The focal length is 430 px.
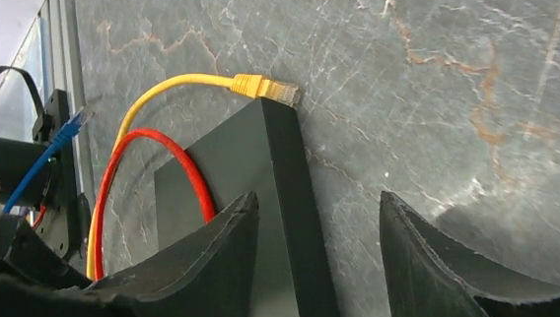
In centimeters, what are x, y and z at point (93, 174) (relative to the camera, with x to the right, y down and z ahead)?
(-16.8, 1.5, 40.4)

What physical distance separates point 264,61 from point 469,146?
137 millimetres

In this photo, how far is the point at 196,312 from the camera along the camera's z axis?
78mm

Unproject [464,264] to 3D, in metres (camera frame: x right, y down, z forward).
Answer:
(0.036, 0.021, 0.081)

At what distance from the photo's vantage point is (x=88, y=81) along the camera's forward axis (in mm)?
452

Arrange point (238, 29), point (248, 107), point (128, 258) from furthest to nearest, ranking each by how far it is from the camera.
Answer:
1. point (128, 258)
2. point (238, 29)
3. point (248, 107)

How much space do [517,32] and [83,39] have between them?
46.2 cm

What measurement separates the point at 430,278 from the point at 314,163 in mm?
136

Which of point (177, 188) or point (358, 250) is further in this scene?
point (177, 188)

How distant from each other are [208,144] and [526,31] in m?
0.16

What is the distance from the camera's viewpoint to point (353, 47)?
0.673ft

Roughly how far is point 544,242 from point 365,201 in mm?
73

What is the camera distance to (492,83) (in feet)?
0.50

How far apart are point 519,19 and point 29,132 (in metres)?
0.56

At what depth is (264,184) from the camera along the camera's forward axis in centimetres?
19.6

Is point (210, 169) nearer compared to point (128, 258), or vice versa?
point (210, 169)

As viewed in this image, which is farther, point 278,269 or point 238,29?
point 238,29

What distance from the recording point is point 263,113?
205 millimetres

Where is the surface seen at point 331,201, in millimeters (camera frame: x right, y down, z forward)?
(25, 20, 198)

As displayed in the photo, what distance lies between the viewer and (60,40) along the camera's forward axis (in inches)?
21.37

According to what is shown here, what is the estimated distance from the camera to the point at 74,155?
437mm

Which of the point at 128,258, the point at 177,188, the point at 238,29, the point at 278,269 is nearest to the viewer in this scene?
the point at 278,269

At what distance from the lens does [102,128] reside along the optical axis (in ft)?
1.33
